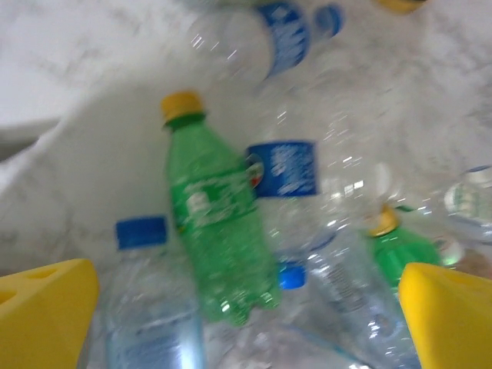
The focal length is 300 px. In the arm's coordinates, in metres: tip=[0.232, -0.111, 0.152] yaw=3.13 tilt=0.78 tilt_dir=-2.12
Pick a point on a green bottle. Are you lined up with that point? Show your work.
Green bottle: pixel (219, 231)
Where the gripper would land if it went straight down: (161, 245)
Gap right in the image: about 0.025 m
Gap up in the image: about 0.012 m
Image right, in the arm's axes = (cos(yaw), sin(yaw)) = (cos(3.13), sin(3.13)) = (-1.000, 0.012)
Image up, in the arm's axes = (-sin(yaw), cos(yaw)) = (-0.012, -1.000)
Move = gap right * image right + gap up * image up = 0.025 * (-1.000, 0.012) + 0.012 * (-0.012, -1.000) = (-0.025, -0.012) m
Goal = tip + move = (0.232, -0.111) + (-0.025, -0.012) = (0.207, -0.123) m
Length of the move = sqrt((-0.025)^2 + (-0.012)^2) = 0.028 m
Lined up (within 0.02 m)? 0.028 >= 0.02, so no
